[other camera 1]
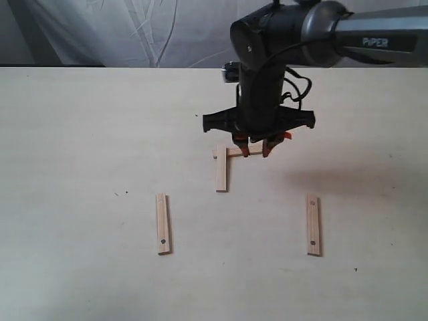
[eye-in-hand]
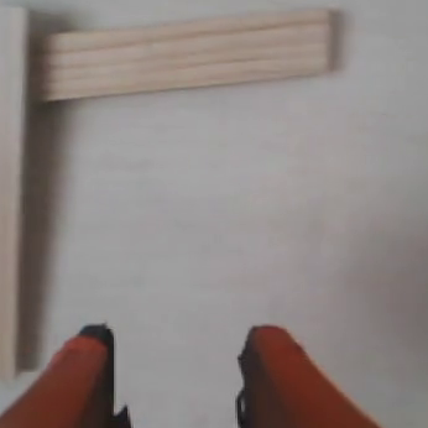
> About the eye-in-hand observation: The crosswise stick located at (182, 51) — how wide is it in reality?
Approx. 0.018 meters.
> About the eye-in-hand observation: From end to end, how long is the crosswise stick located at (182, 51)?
Approx. 0.084 meters.
